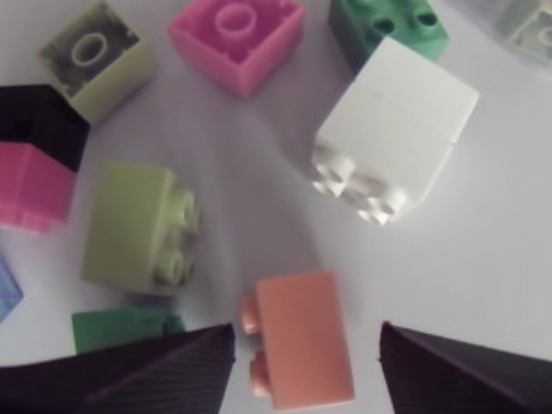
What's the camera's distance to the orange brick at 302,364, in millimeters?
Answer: Close to 89 mm.
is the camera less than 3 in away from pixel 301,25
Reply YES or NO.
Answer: NO
